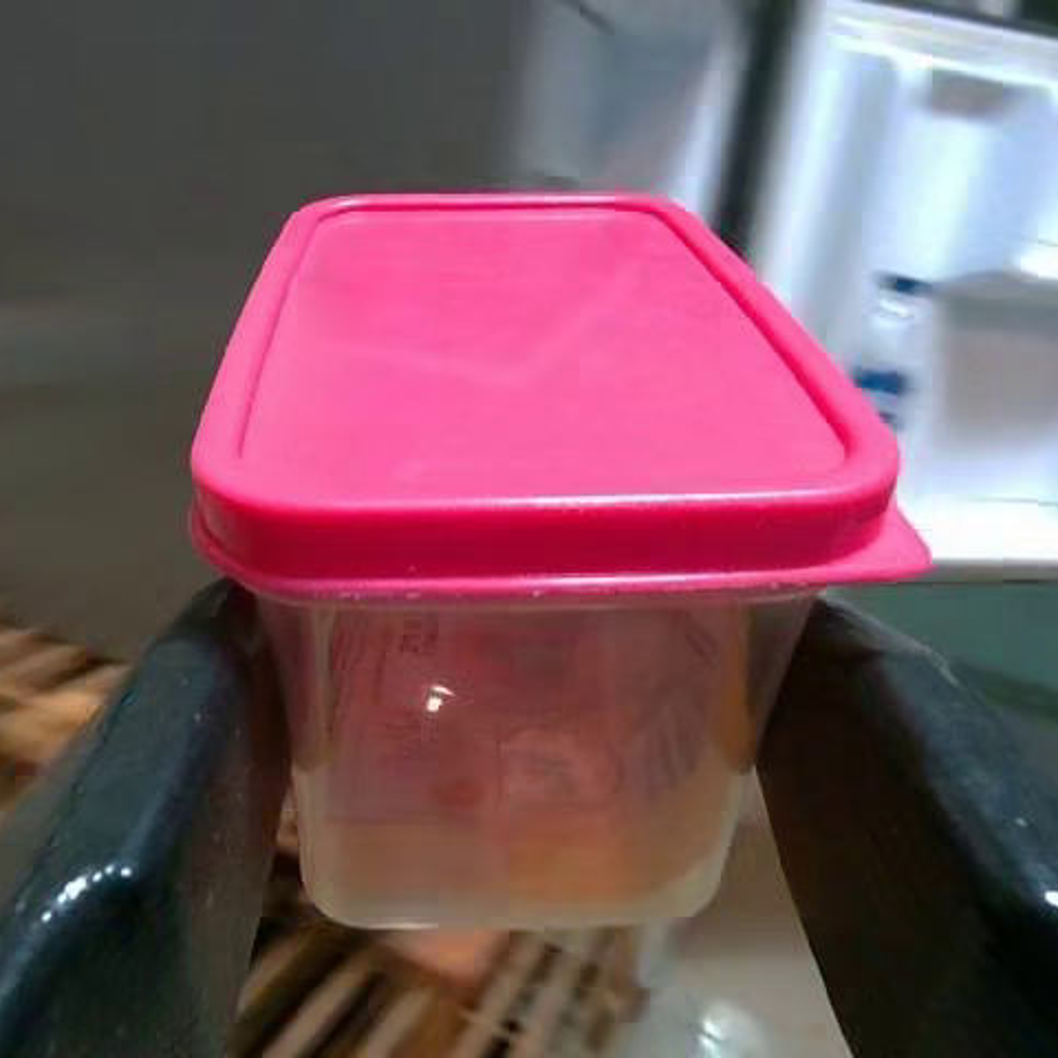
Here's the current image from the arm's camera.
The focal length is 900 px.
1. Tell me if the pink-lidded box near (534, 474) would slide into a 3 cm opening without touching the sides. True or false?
False
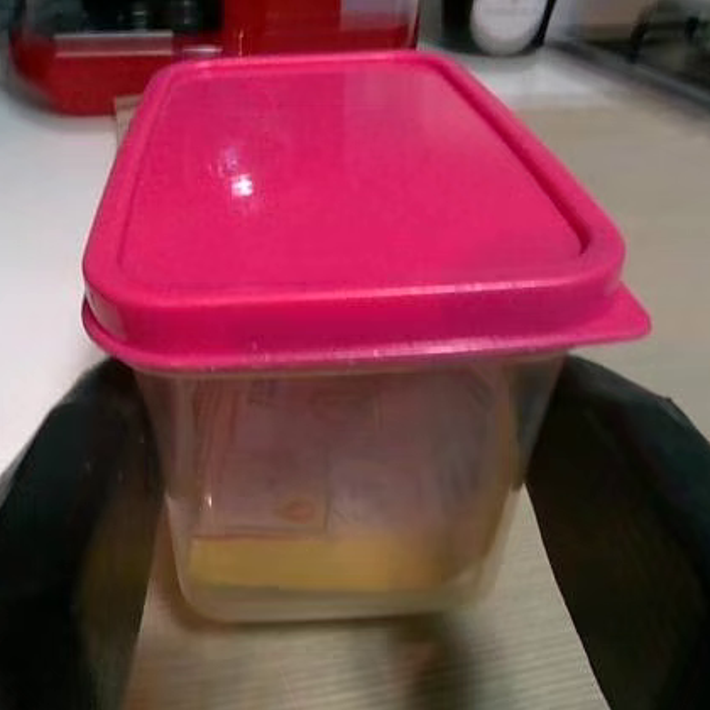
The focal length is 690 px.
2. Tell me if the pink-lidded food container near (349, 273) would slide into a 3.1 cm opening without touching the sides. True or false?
False
